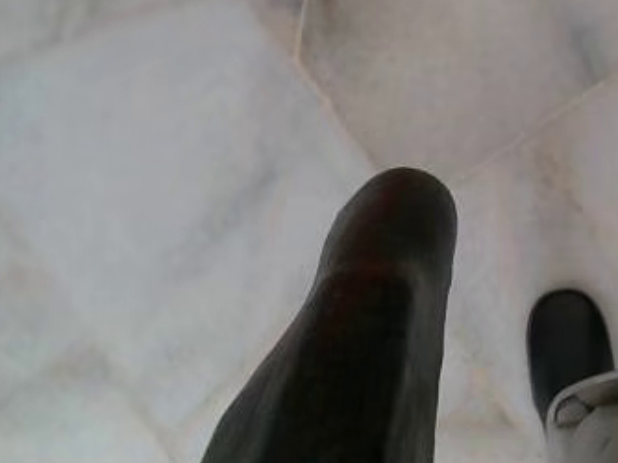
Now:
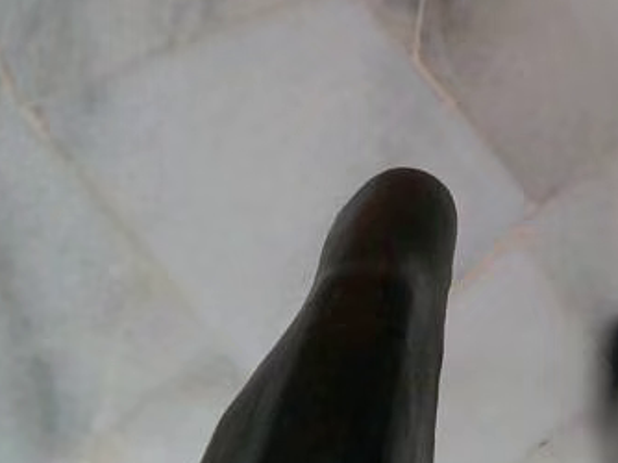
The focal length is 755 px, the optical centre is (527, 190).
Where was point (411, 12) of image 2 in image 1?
[293, 13]
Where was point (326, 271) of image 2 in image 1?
on the gripper
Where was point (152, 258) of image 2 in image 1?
[29, 249]
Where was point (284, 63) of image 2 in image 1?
[166, 60]
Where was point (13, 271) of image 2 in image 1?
out of view
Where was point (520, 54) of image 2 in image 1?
[400, 58]
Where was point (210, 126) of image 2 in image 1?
[91, 121]
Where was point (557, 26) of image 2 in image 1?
[438, 31]
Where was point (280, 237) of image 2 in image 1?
[156, 233]
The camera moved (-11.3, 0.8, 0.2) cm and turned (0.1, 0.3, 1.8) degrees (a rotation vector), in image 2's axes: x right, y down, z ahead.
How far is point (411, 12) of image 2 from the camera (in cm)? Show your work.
Same point in image 1: (293, 13)
Lens distortion: small
With the camera's turn undone = (293, 13) rotated by (-0.1, -0.3, -1.8) degrees = (283, 22)
Disparity in x = 283 - 411 = -128 px
Pixels from centre = 283 - 527 = -244 px
Depth = (focal length × move right - pixels from centre × move ahead) / disparity = (755 × (-11.3) - (-244) × 0.2) / (-128) = (-8531.5 - (-48.8)) / (-128) = -8482.7 / (-128) = 66.3 cm
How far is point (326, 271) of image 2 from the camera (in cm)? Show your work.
Same point in image 1: it moves with the camera, so can't triangulate
Depth by eye ≈ 8.1 cm
